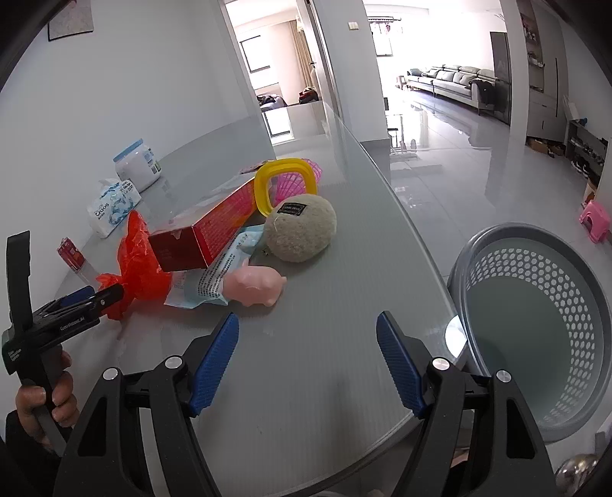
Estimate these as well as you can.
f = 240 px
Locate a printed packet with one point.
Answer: (214, 279)
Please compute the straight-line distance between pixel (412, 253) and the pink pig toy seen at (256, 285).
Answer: The distance is about 14.2 cm.
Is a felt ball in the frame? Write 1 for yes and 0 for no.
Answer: 1
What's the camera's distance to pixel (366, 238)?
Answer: Maybe 23.1 cm.
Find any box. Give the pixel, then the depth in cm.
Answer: (206, 229), 16.6 cm
